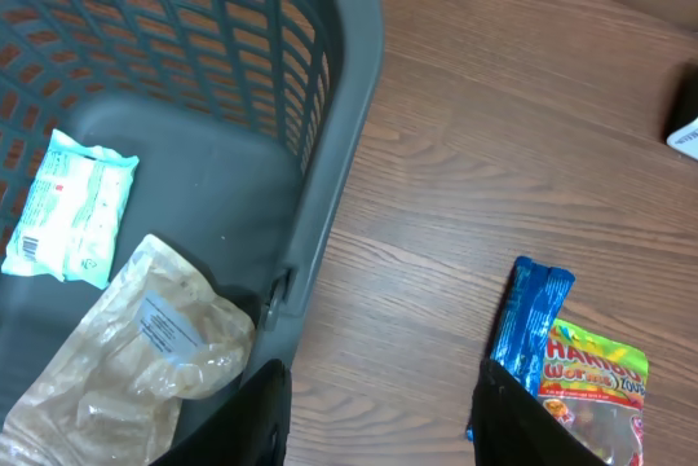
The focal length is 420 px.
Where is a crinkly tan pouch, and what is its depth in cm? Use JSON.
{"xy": [155, 350], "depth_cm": 34.8}
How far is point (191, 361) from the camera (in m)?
0.345
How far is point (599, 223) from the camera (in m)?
0.487
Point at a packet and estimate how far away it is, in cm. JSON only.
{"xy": [62, 238], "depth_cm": 35.9}
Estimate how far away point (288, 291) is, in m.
0.162
